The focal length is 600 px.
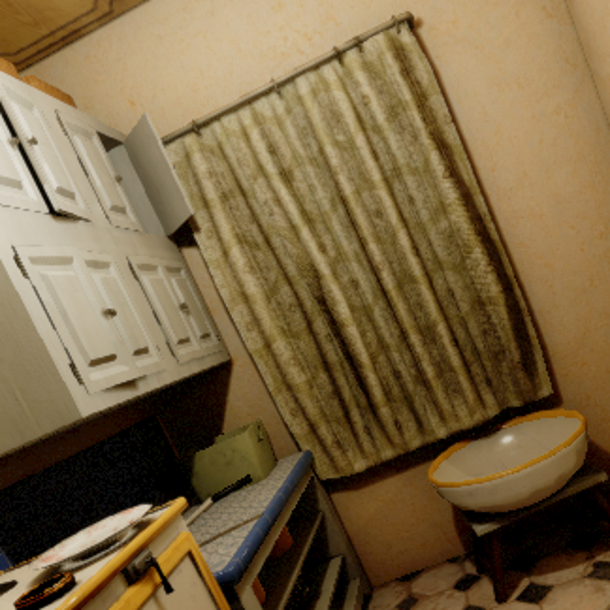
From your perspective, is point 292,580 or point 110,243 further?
point 110,243

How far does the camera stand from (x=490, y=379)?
2.68 m

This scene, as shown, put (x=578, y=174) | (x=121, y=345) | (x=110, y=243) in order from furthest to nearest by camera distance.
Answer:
1. (x=578, y=174)
2. (x=110, y=243)
3. (x=121, y=345)

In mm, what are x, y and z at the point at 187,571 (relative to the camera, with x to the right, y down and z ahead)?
(-291, 666, 1448)

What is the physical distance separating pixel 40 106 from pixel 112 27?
0.88 metres

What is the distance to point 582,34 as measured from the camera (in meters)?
2.60

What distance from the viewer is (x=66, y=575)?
3.89 ft

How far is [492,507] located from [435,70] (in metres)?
1.88

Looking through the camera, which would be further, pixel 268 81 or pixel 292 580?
pixel 268 81

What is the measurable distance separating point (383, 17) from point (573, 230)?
123 centimetres

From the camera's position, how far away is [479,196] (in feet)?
8.72

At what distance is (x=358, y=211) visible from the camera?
2739 mm

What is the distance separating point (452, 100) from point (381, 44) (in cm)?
38

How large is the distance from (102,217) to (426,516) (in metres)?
1.95

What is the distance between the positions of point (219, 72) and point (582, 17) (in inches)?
61.0

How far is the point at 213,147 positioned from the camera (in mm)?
2878

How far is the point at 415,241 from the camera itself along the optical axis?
8.87 feet

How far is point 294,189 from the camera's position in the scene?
2.77 m

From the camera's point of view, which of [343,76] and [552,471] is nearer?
[552,471]

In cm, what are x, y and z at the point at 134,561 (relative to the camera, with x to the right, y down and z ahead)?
(-37, 56, 127)

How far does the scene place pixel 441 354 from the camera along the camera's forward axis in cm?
272

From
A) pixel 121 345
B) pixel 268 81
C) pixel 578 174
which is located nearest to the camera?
pixel 121 345

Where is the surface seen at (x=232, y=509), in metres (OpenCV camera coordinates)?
(-0.28, 0.81, 2.31)
